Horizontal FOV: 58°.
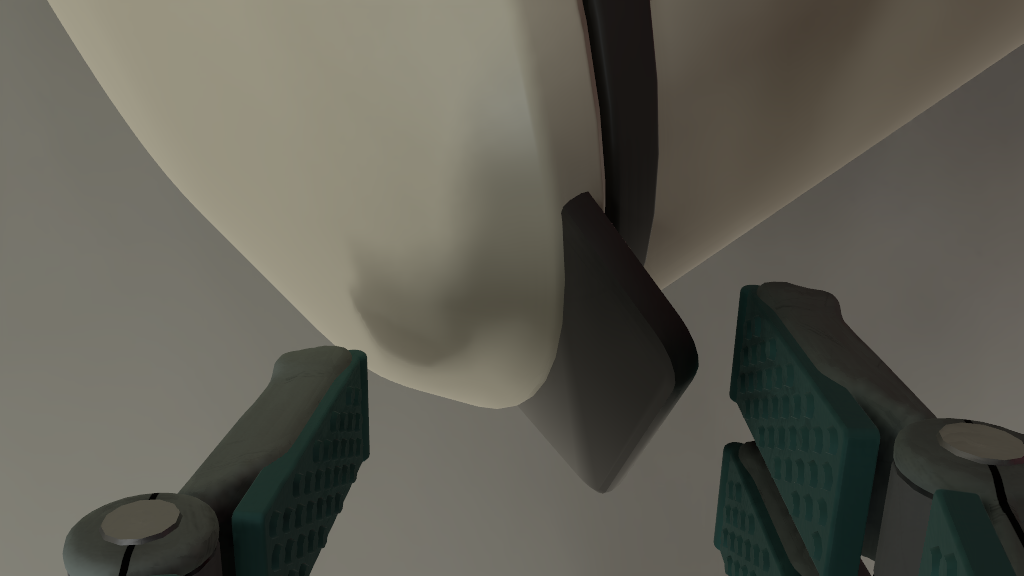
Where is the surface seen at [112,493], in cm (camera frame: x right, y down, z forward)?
(-22.3, 11.5, 51.2)

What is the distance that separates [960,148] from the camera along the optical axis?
664 millimetres

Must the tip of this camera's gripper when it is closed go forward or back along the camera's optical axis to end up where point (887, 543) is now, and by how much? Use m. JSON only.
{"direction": "back", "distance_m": 0.038}

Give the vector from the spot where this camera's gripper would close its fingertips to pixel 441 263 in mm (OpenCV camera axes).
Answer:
(-15, -28, 4)

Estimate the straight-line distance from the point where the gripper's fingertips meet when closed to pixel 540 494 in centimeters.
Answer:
41.3

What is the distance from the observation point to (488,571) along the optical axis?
508 millimetres

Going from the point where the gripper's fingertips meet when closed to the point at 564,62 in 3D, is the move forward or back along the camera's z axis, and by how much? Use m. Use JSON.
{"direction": "back", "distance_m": 0.022}

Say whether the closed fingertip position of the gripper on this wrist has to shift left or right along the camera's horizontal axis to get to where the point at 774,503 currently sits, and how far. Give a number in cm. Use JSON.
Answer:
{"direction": "right", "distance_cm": 3.1}

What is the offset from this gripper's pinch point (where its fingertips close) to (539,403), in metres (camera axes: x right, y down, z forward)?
(0.001, -0.003, 0.045)

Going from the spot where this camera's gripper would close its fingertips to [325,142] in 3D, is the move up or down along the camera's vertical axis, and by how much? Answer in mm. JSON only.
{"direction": "up", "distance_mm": 44}

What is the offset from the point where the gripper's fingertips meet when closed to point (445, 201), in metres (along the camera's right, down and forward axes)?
(-0.013, -0.036, -0.007)

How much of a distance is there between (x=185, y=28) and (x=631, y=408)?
0.274 feet

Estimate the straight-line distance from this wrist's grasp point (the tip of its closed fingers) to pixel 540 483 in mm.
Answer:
414

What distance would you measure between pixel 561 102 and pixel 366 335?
0.259ft

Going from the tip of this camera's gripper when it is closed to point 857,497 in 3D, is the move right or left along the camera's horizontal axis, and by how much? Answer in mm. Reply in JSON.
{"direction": "right", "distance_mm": 31}

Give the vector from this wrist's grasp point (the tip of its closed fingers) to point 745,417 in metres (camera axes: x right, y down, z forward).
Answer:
(0.028, -0.006, 0.002)

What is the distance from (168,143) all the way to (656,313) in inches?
3.99

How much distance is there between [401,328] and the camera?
0.155 m

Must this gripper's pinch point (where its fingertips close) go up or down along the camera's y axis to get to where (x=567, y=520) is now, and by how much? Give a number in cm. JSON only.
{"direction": "down", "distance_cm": 10.8}

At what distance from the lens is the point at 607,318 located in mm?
125
